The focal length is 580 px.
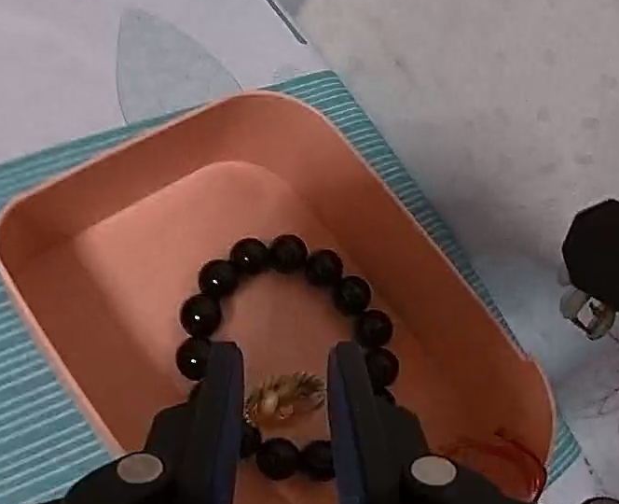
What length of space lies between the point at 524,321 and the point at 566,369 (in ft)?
0.109

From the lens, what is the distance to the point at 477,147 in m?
0.245

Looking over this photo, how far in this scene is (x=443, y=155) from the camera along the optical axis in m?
0.263

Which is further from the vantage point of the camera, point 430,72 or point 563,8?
point 430,72

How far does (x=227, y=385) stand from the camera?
10.6 centimetres

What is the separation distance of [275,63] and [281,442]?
0.606 ft

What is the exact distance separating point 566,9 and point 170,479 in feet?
0.627

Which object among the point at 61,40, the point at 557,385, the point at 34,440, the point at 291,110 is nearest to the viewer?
the point at 34,440

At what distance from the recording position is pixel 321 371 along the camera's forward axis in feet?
0.714

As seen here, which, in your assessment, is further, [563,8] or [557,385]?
[557,385]

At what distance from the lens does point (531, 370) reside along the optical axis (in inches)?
7.84

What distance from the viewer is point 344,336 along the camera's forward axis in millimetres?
228

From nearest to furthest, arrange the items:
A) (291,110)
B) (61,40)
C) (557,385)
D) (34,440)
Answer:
(34,440) < (291,110) < (61,40) < (557,385)

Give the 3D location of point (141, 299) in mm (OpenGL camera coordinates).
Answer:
(-62, -18, -205)

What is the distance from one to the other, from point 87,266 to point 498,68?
178mm

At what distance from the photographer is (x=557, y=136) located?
0.690ft

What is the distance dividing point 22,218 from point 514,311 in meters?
0.224

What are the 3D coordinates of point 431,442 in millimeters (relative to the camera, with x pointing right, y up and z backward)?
(49, -76, -216)

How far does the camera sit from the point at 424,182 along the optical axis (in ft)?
0.922

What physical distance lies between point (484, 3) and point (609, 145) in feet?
0.240

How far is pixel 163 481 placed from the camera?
76 millimetres

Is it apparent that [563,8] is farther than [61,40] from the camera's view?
No

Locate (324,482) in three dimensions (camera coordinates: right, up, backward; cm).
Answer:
(0.6, -8.5, -20.0)
